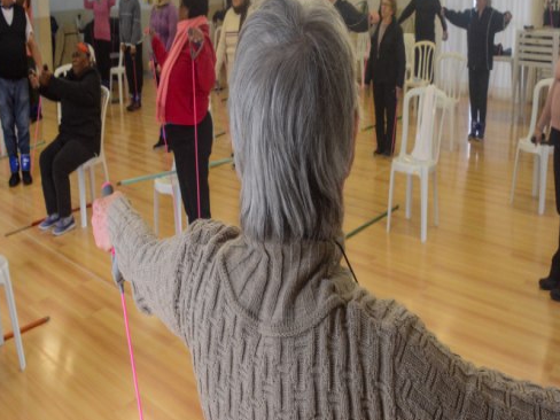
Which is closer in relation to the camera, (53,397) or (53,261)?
(53,397)

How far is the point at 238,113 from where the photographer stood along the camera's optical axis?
88 cm

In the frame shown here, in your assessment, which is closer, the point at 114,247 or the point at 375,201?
the point at 114,247

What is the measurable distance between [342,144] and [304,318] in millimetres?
231

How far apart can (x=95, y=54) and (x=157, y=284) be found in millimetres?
9260

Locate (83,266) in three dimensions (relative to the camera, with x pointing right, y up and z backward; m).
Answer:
(-1.23, -0.35, -4.23)

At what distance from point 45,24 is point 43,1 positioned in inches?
13.5

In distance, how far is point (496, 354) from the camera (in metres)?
3.10

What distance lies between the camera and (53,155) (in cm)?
476

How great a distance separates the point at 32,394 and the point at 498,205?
3561mm

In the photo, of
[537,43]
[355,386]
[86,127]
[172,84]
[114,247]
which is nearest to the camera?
[355,386]

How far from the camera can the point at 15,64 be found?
5.46 meters

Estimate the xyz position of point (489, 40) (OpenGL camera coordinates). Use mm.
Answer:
(2231, 1803, -7058)

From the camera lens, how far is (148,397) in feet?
9.43

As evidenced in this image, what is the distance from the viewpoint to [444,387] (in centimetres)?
75

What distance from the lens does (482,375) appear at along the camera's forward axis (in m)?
0.78

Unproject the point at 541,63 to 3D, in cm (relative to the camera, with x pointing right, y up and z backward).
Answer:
(305, 171, -772)

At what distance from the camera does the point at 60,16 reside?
12.5 m

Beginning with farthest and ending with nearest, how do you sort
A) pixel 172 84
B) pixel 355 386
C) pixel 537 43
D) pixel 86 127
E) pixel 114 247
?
pixel 537 43
pixel 86 127
pixel 172 84
pixel 114 247
pixel 355 386

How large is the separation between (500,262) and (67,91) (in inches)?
118

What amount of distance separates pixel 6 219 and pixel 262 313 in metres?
4.63

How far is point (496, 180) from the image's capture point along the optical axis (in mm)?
5685

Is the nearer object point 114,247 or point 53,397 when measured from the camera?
point 114,247
